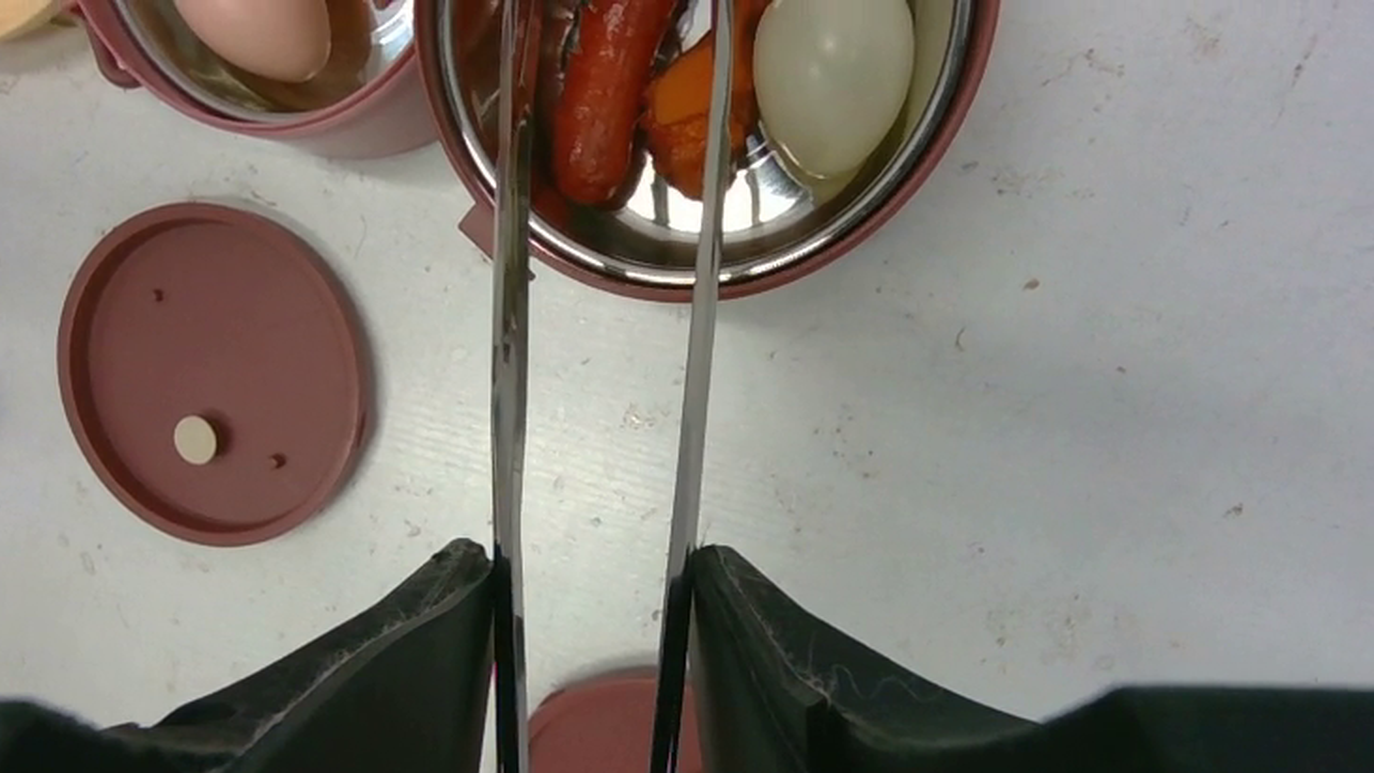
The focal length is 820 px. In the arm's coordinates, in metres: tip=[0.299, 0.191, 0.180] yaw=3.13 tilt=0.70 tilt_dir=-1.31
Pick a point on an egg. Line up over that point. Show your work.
Egg: pixel (835, 46)
Where the gripper would land: (693, 411)
Error right in the picture ≈ 0.044 m
Error up in the picture ≈ 0.118 m
Picture right, in the arm's axes = (cos(yaw), sin(yaw)) = (cos(3.13), sin(3.13)) = (-1.000, 0.012)
Picture up, in the arm's axes = (-sin(yaw), cos(yaw)) = (-0.012, -1.000)
Move = error right × picture right + error up × picture up = 0.044 × (-1.000, 0.012) + 0.118 × (-0.012, -1.000) = (-0.045, -0.117) m
New position = tip + move = (0.299, 0.191) + (-0.045, -0.117) = (0.254, 0.074) m
Length of the move = √((-0.045)² + (-0.117)²) = 0.125 m
Lined up before moving (within 0.02 m)? 0.125 ≥ 0.02, so no
